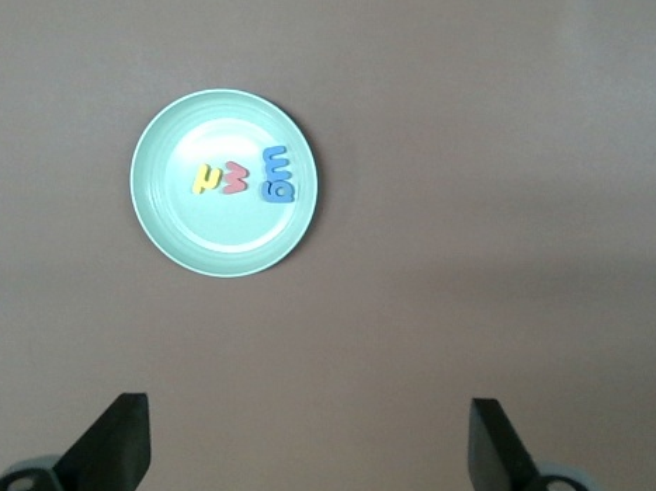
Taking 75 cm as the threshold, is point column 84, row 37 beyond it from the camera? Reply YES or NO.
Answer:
NO.
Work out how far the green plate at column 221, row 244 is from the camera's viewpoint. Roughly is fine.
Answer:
61 cm.
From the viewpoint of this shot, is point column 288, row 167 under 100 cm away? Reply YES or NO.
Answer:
YES.
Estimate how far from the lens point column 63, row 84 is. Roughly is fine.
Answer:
59 cm.
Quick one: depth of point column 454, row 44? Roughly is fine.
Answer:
56 cm.
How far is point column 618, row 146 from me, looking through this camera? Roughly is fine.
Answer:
57 cm.
